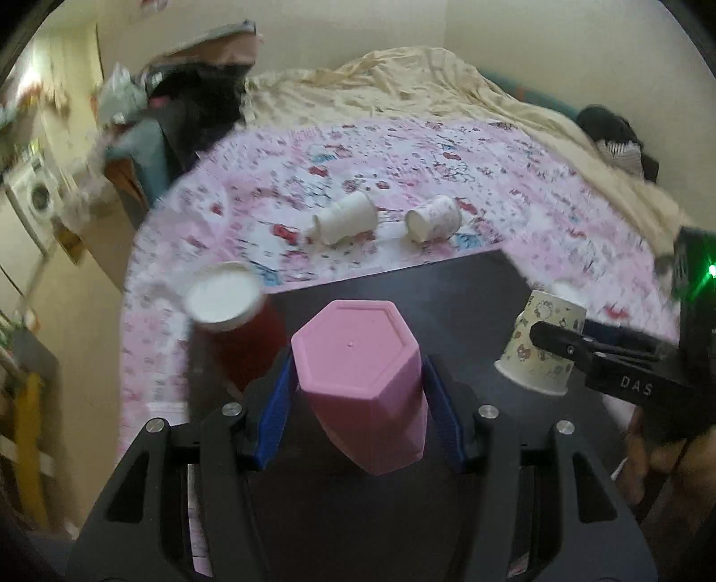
Q: To slide the kitty-print cup near (538, 370) away from the plain white paper cup near (354, 215), which way do I push it, left or right, from the camera's view?
A: right
Q: Going to the kitty-print cup near (538, 370) after the plain white paper cup near (354, 215), would the gripper head right or left?
A: right
